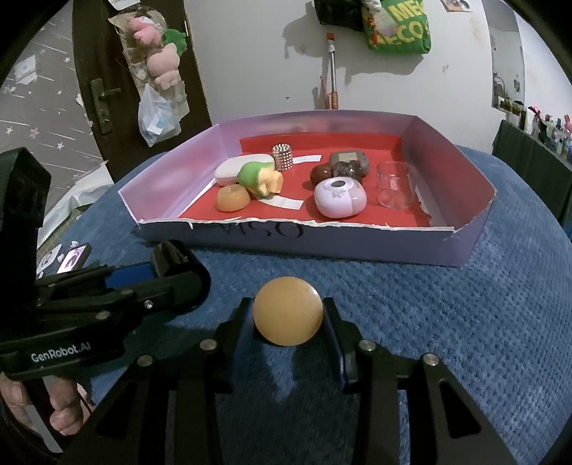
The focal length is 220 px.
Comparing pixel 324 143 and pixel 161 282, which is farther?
pixel 324 143

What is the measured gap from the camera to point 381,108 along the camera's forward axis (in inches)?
36.25

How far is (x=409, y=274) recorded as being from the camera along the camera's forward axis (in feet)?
0.455

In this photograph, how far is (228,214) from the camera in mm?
220

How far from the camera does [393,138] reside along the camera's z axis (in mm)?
261

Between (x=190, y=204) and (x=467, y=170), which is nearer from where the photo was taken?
(x=467, y=170)

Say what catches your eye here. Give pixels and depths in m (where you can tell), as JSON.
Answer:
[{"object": "clear plastic bag", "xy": [157, 119]}, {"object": "green printed bag", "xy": [400, 30]}, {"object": "white wall", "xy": [250, 53]}, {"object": "dark wooden door", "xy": [107, 82]}, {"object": "metal rod", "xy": [332, 68], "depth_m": 0.796}]

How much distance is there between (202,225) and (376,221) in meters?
0.142

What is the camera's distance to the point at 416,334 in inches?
4.24

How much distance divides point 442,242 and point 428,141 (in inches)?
6.27

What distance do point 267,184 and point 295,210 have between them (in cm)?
4.3

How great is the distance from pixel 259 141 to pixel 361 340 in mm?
326

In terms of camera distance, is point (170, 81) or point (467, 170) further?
point (170, 81)

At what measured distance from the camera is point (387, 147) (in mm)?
272

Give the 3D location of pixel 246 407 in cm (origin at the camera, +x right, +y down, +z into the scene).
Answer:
(-2.2, 8.6, 9.4)

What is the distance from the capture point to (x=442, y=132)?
0.879 metres

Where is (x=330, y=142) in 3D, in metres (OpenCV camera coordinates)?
(0.064, -0.156, 0.295)

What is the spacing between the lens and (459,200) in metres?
0.135
